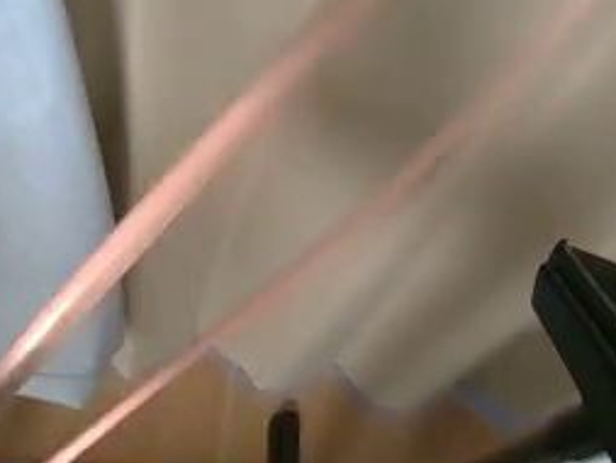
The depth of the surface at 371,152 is sixty-seven centimetres.
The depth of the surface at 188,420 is one hundred three centimetres.
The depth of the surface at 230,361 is one hundred eight centimetres.
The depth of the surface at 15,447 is ninety-six centimetres.
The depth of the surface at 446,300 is eighty-nine centimetres.
